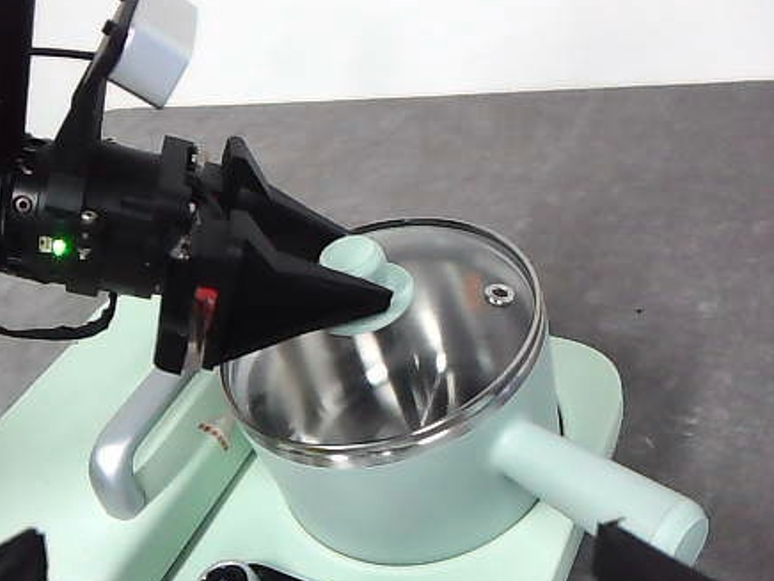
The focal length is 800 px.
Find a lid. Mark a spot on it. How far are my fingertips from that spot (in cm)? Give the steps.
Where the fingertips would meet: pixel (325, 552), depth ≈ 12.3 cm
Lid: pixel (485, 334), depth ≈ 34.9 cm
Forward = object depth − fingertip depth = 34.9 − 12.3 = 22.6 cm
Right of the fingertips ≈ 7.2 cm
Down from the fingertips ≈ -4.1 cm
Straight-line distance = √(forward² + right² + down²) = √(22.6² + 7.2² + (-4.1)²) = 24.1 cm
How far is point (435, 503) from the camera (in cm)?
35.0
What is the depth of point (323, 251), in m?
0.359
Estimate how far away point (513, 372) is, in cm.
33.1
